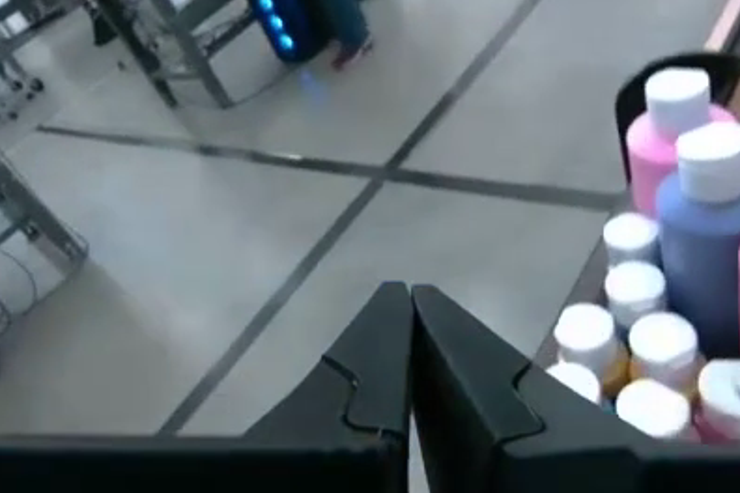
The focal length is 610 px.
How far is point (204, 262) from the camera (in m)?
2.334
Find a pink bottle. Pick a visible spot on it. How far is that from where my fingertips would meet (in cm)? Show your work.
Where the fingertips would meet: pixel (409, 324), depth ~ 11.0 cm
Pink bottle: pixel (679, 111), depth ~ 28.3 cm
Forward = object depth - fingertip depth = 28.3 - 11.0 = 17.3 cm
Right of the fingertips ~ 14.3 cm
Down from the fingertips ~ -7.0 cm
Straight-line distance = sqrt(forward**2 + right**2 + down**2) = sqrt(17.3**2 + 14.3**2 + (-7.0)**2) = 23.5 cm
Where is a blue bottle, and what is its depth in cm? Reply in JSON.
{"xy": [716, 193], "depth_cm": 25.0}
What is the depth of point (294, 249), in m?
2.156
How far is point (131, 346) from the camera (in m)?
2.117
